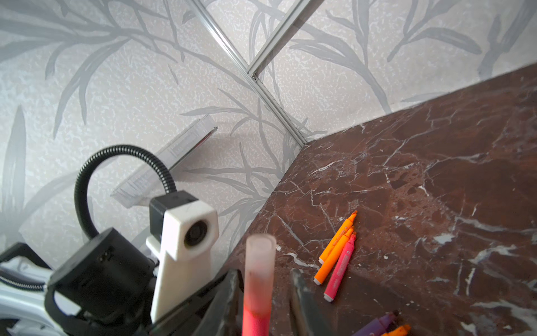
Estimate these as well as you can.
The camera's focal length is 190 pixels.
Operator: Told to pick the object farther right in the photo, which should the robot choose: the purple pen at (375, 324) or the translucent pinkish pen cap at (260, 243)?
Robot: The purple pen
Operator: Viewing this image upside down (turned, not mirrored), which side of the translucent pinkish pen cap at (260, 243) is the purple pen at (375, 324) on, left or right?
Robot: Left
